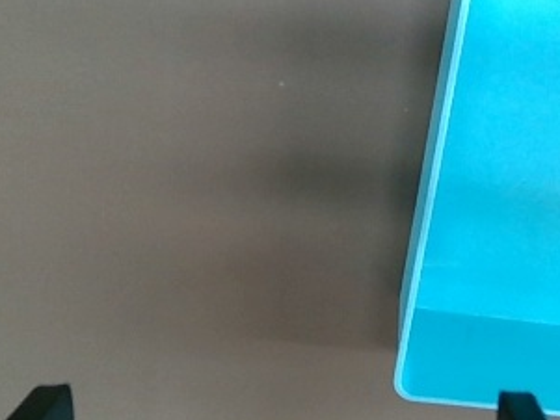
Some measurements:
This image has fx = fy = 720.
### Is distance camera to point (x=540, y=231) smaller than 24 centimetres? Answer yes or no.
No

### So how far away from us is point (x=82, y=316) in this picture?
Depth: 58.8 centimetres.

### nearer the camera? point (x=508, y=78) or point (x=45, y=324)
Point (x=508, y=78) sits closer.

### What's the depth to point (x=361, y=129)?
The depth is 50.5 centimetres.

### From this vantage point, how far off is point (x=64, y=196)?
It's roughly 54.8 centimetres from the lens.

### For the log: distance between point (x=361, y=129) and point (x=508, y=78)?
Looks like 10.7 centimetres.

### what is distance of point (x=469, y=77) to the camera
Close to 48.1 centimetres.

